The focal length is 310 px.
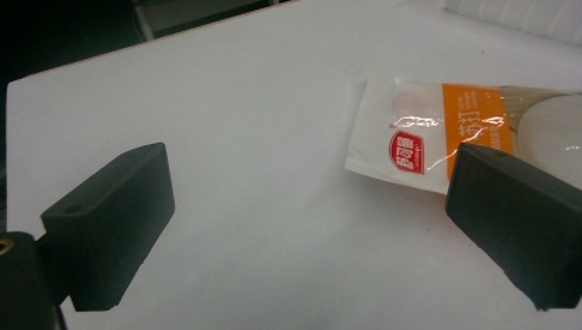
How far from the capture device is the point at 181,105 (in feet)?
0.92

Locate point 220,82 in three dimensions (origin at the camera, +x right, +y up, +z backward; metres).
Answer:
(-0.072, 0.084, -0.310)

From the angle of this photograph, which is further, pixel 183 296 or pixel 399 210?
pixel 399 210

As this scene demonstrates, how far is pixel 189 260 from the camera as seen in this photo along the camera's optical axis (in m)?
0.17

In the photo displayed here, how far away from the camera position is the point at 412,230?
17.4 cm

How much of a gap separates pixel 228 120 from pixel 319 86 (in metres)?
0.10

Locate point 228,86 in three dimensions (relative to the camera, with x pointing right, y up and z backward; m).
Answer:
(-0.062, 0.078, -0.303)

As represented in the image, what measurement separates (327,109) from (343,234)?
128 mm

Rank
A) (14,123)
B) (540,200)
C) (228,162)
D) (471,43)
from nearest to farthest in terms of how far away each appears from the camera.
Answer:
(540,200) → (228,162) → (14,123) → (471,43)

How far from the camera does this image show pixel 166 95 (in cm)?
29.6

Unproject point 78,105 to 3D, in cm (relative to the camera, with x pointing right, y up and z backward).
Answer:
(-20.6, 5.8, -29.0)

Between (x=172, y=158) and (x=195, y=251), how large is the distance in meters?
0.09

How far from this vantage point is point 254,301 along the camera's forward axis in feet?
0.49

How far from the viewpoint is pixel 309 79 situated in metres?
0.30

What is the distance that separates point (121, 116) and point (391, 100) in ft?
0.78

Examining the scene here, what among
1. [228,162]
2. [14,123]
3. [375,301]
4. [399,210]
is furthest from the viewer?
[14,123]

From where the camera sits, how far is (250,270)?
16.0cm

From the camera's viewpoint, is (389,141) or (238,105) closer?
(389,141)

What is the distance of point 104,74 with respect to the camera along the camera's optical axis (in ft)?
1.10

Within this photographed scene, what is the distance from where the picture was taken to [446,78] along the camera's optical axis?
0.964 ft

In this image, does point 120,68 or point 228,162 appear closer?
point 228,162

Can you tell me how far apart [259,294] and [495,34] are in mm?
394

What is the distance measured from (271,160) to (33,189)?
168 millimetres
